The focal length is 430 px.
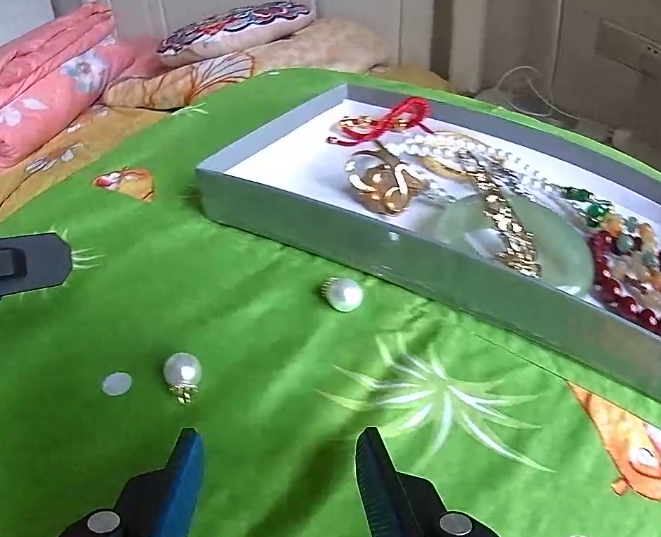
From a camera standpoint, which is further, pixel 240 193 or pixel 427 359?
pixel 240 193

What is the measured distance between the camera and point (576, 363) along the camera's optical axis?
156mm

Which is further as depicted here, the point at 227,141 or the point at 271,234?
the point at 227,141

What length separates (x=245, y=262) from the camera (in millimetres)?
201

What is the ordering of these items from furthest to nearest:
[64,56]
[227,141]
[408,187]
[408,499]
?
1. [64,56]
2. [227,141]
3. [408,187]
4. [408,499]

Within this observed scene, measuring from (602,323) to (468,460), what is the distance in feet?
0.237

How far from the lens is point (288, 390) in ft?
0.487

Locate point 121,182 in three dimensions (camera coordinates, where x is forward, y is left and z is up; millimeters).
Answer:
(268, 139, 63)

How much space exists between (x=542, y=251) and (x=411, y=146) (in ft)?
0.350

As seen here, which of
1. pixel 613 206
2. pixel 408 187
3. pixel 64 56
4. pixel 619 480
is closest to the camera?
pixel 619 480

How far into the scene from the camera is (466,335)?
0.548 feet

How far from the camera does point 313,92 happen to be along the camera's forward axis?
39.3 cm

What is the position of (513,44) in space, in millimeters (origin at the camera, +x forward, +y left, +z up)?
(852, -431, 530)

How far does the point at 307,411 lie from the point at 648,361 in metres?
0.135

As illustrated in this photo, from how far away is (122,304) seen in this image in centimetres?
18.2

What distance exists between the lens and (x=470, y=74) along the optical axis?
36.25 inches

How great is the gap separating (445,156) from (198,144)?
0.178 m

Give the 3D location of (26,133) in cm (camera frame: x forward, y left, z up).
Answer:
(75.0, 64.5, 32.7)

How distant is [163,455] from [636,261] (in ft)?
0.794

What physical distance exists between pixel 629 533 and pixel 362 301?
0.463 feet

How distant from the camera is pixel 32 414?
0.449 feet

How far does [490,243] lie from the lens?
208mm

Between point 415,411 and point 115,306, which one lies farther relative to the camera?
point 115,306
